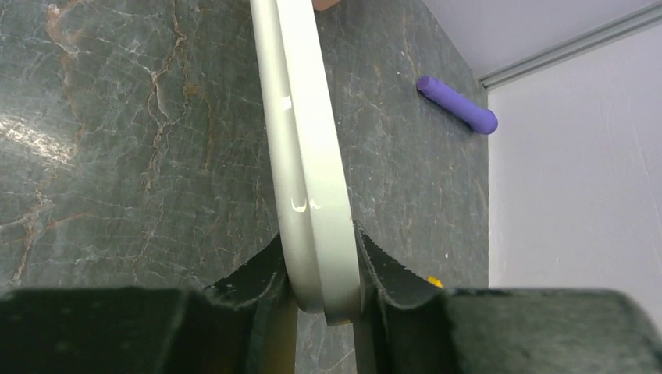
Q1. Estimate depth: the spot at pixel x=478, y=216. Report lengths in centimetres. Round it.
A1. 62 centimetres

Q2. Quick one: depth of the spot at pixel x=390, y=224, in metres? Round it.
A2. 0.42 metres

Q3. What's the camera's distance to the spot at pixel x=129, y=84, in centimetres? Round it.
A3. 24 centimetres

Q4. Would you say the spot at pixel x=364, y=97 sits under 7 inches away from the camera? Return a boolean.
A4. false

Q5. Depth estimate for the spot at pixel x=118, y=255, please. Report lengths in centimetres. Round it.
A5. 21 centimetres

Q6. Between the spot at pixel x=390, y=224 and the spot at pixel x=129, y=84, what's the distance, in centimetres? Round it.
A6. 31 centimetres

